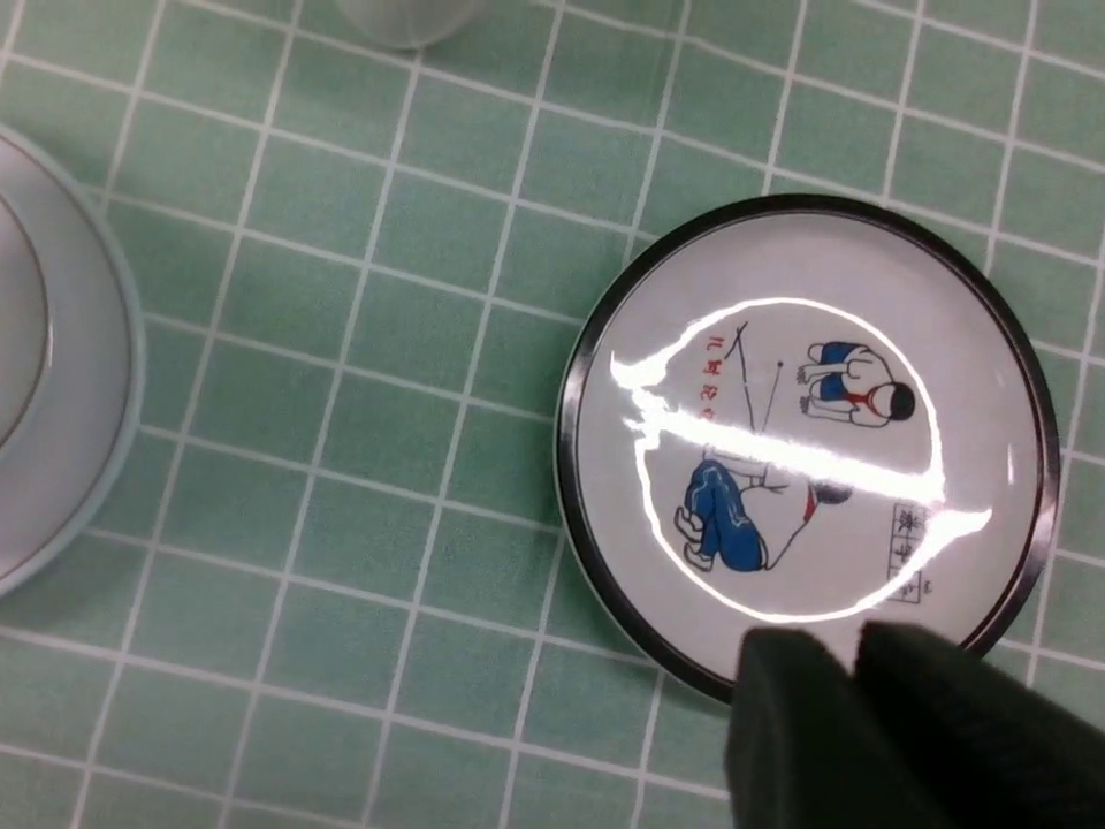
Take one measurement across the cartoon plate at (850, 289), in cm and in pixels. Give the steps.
Real span ≈ 19.2 cm
Edges: (555, 483), (1049, 395)
Span in the image = √((1049 − 555)² + (483 − 395)²) = 502 px
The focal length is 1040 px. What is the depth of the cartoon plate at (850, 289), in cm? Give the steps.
Distance = focal length × real span ÷ span in the image = 1040 × 19.2 ÷ 502 = 39.8 cm
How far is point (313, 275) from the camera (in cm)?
38.4
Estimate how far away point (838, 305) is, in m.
0.402
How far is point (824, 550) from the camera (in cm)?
39.5
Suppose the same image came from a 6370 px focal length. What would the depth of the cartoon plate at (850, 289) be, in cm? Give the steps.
Distance = focal length × real span ÷ span in the image = 6370 × 19.2 ÷ 502 = 243.6 cm
